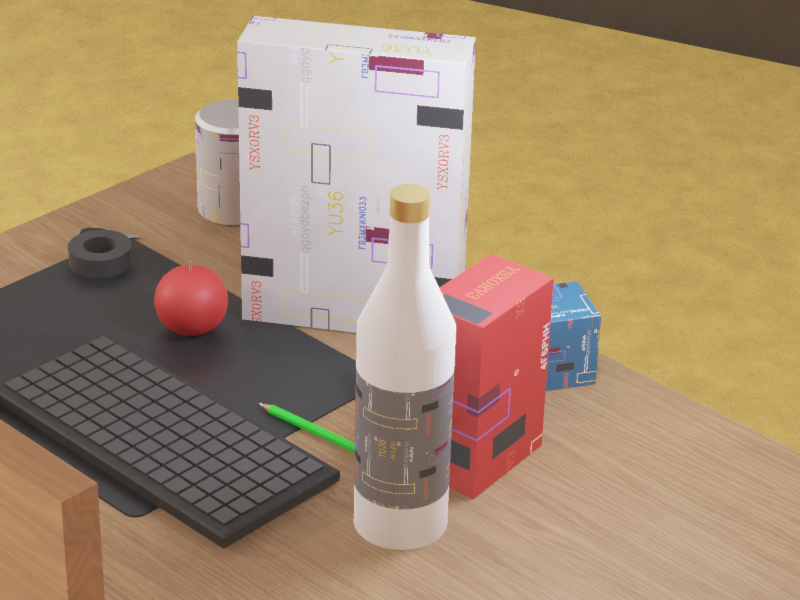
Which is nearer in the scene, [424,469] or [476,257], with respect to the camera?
[424,469]

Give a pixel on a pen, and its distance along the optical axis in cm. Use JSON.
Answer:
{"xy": [310, 427], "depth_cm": 180.2}

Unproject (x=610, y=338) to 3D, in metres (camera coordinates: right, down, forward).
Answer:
(0.362, 0.066, 3.622)

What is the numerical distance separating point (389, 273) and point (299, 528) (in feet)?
0.808

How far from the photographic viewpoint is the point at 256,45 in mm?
1814

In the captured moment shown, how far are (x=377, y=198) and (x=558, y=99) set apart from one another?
2.605 metres

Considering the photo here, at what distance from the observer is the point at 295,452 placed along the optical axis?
1752 mm

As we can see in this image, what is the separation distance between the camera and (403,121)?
1.826 metres

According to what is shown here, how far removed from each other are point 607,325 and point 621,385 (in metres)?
1.781

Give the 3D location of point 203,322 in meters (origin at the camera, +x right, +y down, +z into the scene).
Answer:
(-0.178, 0.020, 1.906)

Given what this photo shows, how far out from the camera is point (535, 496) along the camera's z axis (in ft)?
5.705

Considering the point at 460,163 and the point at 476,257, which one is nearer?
the point at 460,163

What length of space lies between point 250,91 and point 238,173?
0.828 ft

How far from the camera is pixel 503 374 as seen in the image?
5.581 ft

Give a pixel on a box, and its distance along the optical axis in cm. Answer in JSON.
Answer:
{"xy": [497, 369], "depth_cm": 169.0}

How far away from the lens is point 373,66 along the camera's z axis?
71.02 inches

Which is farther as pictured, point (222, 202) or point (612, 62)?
point (612, 62)

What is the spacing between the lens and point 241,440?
69.60 inches

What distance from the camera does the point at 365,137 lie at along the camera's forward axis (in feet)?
6.038
